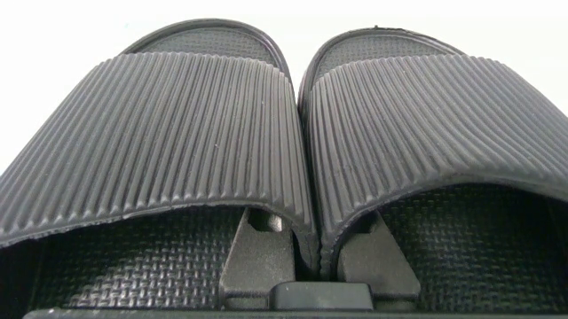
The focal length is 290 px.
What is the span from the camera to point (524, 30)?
0.330m

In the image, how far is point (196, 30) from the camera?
0.459ft

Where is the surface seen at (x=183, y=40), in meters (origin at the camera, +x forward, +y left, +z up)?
(0.135, 0.046, 0.056)

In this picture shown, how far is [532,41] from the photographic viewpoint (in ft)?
1.070

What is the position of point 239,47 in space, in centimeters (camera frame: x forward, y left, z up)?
(13.4, 2.0, 5.2)

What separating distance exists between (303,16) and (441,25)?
0.160 meters

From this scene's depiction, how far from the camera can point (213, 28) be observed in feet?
0.462

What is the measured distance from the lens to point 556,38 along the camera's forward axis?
33.1 cm

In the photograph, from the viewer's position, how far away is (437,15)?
339 millimetres

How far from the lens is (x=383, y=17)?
338mm

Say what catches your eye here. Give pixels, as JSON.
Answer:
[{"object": "black slippers", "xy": [294, 115]}]

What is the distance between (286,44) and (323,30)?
0.049 m

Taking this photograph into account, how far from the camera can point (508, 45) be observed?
31.8 centimetres
